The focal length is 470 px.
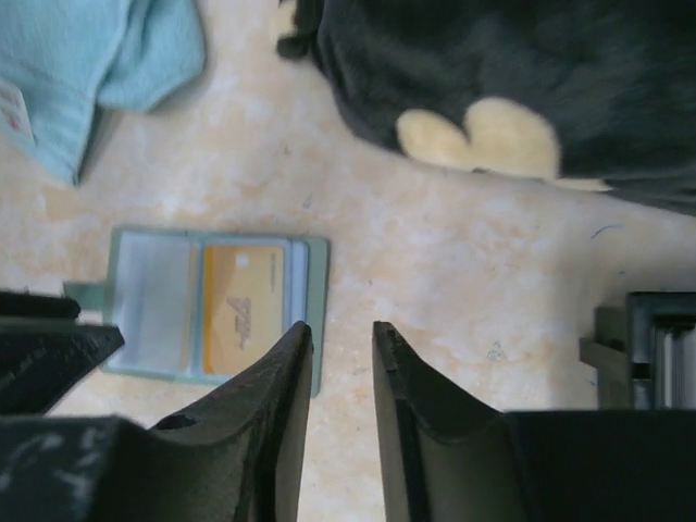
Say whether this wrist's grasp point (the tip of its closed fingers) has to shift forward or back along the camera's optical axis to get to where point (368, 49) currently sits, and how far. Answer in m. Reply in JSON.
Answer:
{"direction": "forward", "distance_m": 0.054}

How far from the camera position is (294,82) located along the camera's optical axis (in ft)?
1.062

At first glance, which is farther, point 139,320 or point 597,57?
point 139,320

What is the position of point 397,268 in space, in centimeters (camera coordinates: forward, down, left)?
(30.4, 0.5, -3.2)

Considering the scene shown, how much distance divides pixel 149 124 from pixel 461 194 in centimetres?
22.7

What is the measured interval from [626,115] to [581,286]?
152 mm

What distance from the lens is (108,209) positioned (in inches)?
13.52

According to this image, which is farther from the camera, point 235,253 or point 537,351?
point 235,253

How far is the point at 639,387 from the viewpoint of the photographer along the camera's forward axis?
0.665ft

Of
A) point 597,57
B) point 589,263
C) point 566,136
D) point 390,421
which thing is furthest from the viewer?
point 589,263

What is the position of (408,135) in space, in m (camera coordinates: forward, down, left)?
(0.240, -0.064, -0.031)

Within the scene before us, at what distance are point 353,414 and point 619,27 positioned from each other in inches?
9.84

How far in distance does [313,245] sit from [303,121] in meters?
0.086

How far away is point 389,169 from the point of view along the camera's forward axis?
1.012 ft

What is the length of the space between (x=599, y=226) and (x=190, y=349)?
0.272 m

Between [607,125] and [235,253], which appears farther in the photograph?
[235,253]

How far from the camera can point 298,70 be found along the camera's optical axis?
323 mm

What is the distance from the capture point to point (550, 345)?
0.285 meters

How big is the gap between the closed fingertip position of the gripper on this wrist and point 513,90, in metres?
0.111

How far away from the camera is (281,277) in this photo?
1.000 ft

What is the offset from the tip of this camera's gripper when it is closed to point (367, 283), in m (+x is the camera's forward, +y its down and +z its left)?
(0.158, -0.007, -0.014)

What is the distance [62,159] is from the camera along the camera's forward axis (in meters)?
0.339

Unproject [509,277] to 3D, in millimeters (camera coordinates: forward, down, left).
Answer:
(291, 11, -101)

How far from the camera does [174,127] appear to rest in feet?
1.108

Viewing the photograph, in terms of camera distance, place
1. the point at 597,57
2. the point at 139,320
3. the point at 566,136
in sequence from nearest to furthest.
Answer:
the point at 597,57 < the point at 566,136 < the point at 139,320

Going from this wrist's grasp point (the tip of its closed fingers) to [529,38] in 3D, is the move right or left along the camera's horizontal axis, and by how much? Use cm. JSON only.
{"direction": "right", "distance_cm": 6.1}

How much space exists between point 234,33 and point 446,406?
329mm
